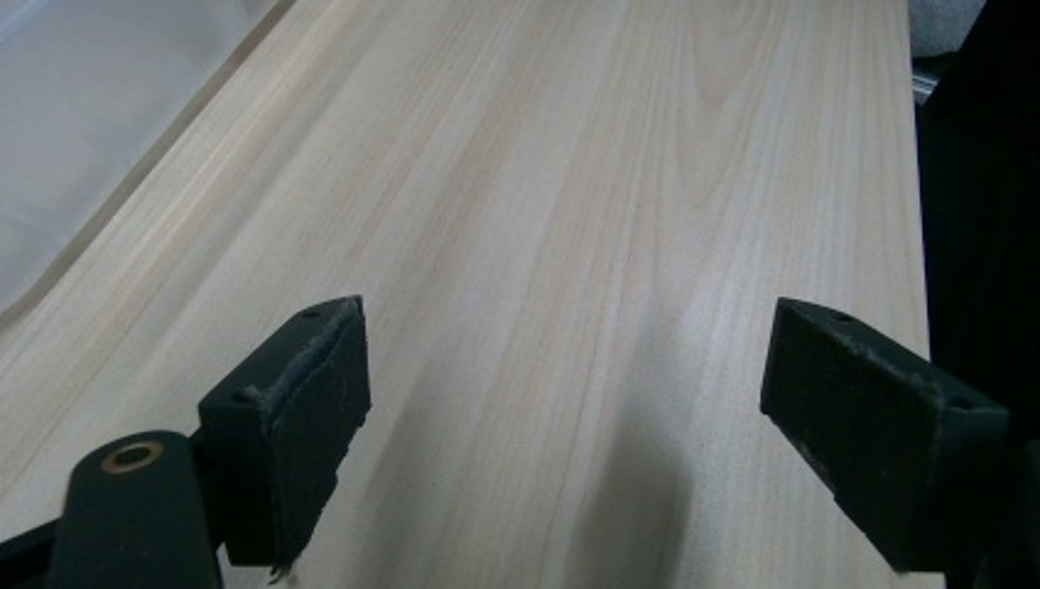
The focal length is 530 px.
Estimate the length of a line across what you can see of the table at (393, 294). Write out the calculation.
Real span ≈ 22.7 cm
Endpoints: (45, 294), (923, 294)
Span in pixels = 923 − 45 = 878 px
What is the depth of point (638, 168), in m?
0.16
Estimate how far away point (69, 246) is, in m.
0.12
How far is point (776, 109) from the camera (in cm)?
17.9
